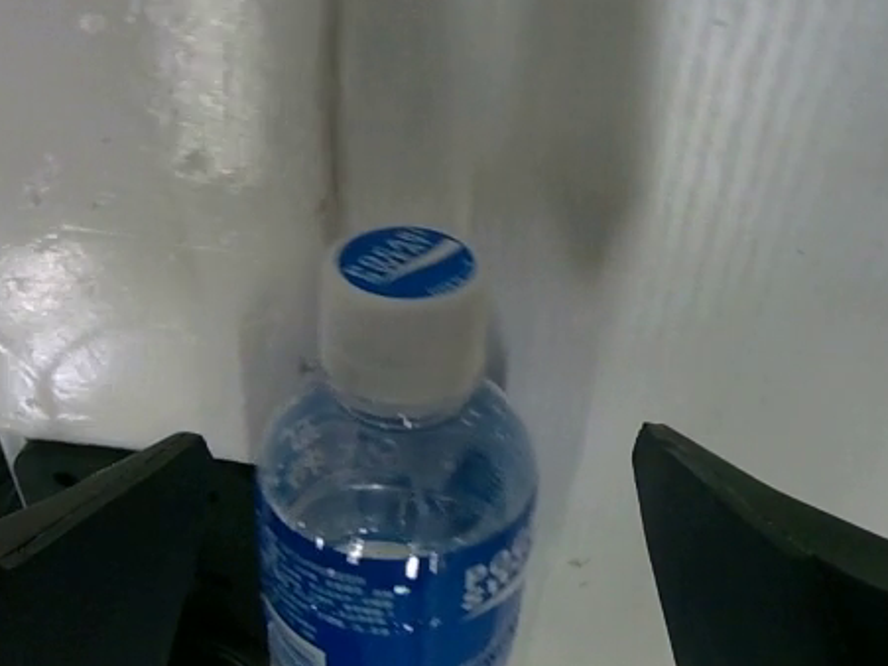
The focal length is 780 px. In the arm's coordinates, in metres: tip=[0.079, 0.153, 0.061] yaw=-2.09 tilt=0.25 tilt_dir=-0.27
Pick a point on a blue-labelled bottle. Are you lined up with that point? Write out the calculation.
Blue-labelled bottle: pixel (396, 467)
Where the gripper would land: (419, 447)
Offset right in the picture ~ -0.003 m
Offset up in the picture ~ 0.002 m
Picture right, in the arm's axes = (cos(yaw), sin(yaw)) = (cos(-2.09), sin(-2.09)) = (-0.496, -0.868)
Picture up, in the arm's axes = (-sin(yaw), cos(yaw)) = (0.868, -0.496)
Move = offset right * picture right + offset up * picture up = -0.003 * (-0.496, -0.868) + 0.002 * (0.868, -0.496) = (0.003, 0.002) m
Target = tip + move = (0.079, 0.153) + (0.003, 0.002) = (0.082, 0.155) m
Length of the move = sqrt(0.003**2 + 0.002**2) = 0.004 m
Lined up (within 0.02 m)? 0.004 < 0.02, so yes
